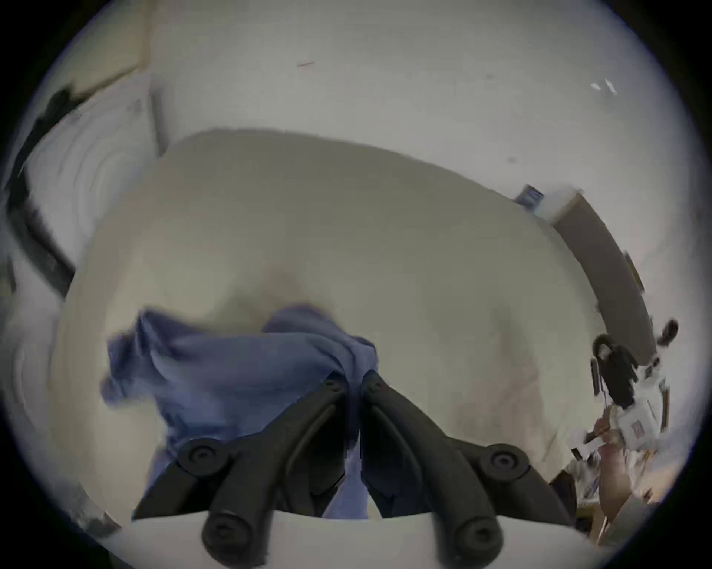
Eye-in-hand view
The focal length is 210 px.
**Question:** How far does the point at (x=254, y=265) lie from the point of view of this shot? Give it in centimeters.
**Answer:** 31.3

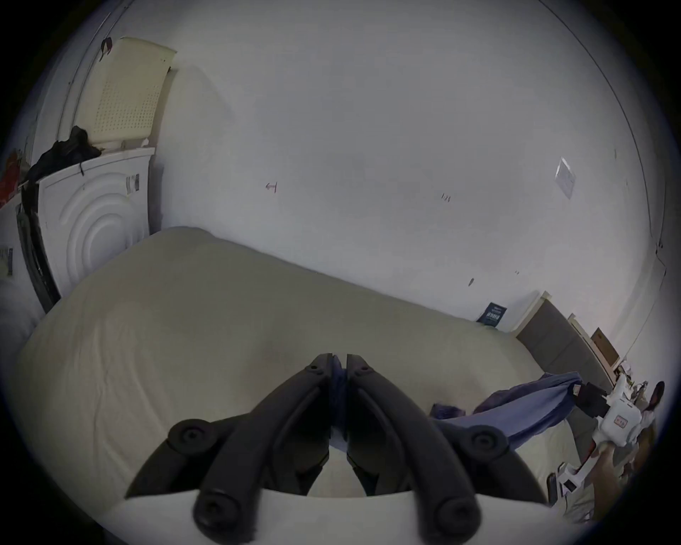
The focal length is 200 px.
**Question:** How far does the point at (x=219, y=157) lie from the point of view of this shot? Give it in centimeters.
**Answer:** 62.6

